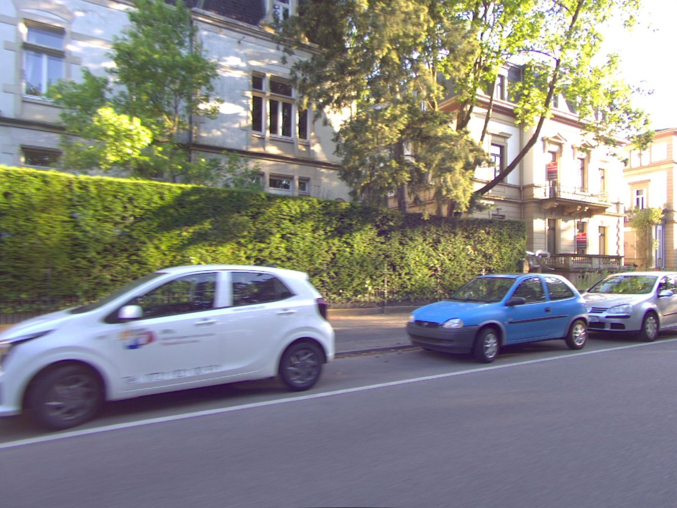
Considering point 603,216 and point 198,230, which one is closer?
point 198,230

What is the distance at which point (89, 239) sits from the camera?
9.23 meters

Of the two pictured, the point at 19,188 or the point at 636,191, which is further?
the point at 636,191

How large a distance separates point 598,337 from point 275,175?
16.0m

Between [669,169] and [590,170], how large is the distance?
1292cm

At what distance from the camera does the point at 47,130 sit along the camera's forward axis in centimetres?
1384

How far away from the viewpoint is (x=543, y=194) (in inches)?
938

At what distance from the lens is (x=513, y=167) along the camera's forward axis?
24671 millimetres

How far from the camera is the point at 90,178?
30.2 ft

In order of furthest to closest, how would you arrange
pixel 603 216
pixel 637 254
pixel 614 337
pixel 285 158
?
1. pixel 637 254
2. pixel 603 216
3. pixel 285 158
4. pixel 614 337

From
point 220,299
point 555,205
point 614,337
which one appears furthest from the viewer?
point 555,205

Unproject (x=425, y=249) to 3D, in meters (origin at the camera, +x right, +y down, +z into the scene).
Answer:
(2.85, -0.13, 13.65)

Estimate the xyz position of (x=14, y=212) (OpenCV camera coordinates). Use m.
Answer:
(-6.59, -0.81, 8.70)

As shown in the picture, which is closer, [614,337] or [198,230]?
[614,337]

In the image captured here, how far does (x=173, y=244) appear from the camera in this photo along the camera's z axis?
10016 mm

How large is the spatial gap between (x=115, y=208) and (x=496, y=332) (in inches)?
328

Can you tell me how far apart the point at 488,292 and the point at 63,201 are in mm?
8931

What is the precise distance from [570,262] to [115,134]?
22.5 meters

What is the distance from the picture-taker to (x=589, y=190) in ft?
88.2

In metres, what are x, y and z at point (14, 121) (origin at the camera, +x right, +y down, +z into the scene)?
(-10.16, -3.99, 13.43)

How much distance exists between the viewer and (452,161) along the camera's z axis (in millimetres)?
11695

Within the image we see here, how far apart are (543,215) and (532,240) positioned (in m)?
1.72

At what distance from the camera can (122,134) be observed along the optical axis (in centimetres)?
1014
